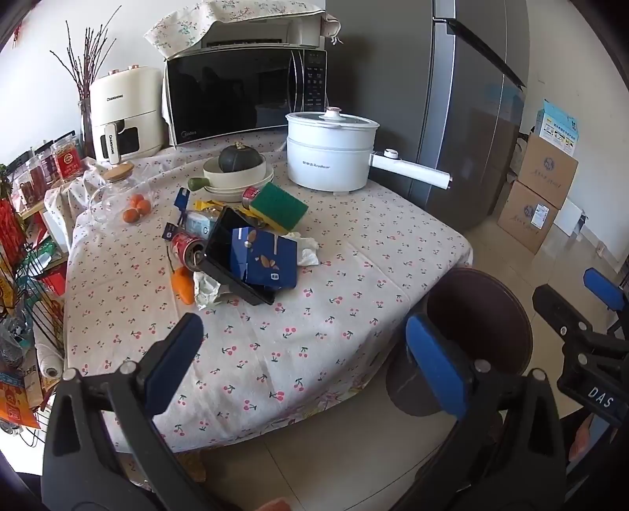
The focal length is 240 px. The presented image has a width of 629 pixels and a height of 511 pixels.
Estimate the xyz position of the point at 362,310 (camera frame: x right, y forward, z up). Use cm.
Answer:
(7.7, 30.5, -8.4)

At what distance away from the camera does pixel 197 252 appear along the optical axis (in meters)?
0.32

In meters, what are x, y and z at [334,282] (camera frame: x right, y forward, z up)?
(0.044, 0.346, -0.051)

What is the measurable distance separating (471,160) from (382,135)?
0.34m

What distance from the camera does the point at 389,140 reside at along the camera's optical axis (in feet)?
2.26

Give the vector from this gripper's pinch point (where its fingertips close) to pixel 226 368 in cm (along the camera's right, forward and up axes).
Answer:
(-8.9, 11.2, -10.5)

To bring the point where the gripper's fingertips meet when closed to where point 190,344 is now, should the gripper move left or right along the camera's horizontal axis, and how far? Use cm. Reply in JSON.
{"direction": "left", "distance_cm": 4.8}

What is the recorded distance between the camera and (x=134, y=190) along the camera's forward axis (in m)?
0.49

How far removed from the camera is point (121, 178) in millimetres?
411

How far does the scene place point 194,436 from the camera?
7.45 inches

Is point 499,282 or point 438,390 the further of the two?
point 499,282

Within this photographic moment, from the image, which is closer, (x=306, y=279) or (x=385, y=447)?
(x=306, y=279)

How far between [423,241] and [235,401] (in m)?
0.42

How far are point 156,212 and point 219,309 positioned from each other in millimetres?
346

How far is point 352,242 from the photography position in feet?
1.40

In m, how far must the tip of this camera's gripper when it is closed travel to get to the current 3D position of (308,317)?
0.18

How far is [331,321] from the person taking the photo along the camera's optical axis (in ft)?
0.96

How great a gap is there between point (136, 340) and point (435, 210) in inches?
32.65

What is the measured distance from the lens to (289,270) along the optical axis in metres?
0.34

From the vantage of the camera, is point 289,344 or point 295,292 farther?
point 295,292

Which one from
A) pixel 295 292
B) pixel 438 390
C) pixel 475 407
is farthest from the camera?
pixel 295 292

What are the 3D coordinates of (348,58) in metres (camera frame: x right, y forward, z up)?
(0.163, 0.680, 0.696)

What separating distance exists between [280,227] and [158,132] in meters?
0.54

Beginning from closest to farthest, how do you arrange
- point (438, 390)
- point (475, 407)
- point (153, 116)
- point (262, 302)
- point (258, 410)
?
point (475, 407)
point (438, 390)
point (258, 410)
point (262, 302)
point (153, 116)

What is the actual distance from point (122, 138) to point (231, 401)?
27.52 inches

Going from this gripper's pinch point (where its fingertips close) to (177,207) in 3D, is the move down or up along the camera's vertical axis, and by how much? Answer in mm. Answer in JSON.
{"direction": "up", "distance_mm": 105}

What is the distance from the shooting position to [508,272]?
788 mm
